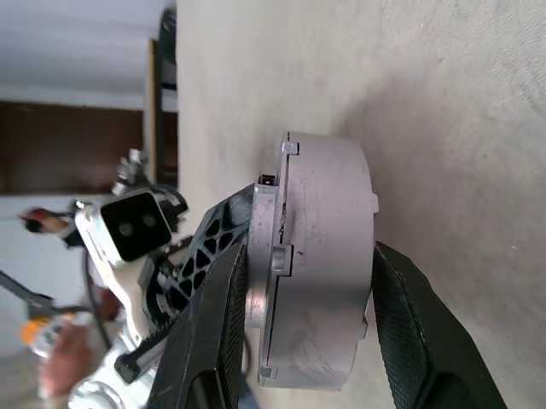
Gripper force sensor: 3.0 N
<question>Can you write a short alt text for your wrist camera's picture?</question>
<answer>A gripper's black fingers hold a grey metallic-looking part over a pale surface, with another robot arm in the background.</answer>
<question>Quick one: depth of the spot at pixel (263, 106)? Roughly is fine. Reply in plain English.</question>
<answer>The spot at pixel (263, 106) has a depth from the camera of 11 in.</answer>
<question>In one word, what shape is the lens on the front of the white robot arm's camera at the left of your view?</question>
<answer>Round</answer>
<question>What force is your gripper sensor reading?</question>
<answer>3.0 N</answer>
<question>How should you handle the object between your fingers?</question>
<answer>Keep a firm, even grip on its sides and move it slowly so it doesn't slip or knock against anything.</answer>
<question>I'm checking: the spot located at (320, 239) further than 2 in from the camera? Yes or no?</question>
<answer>Yes</answer>
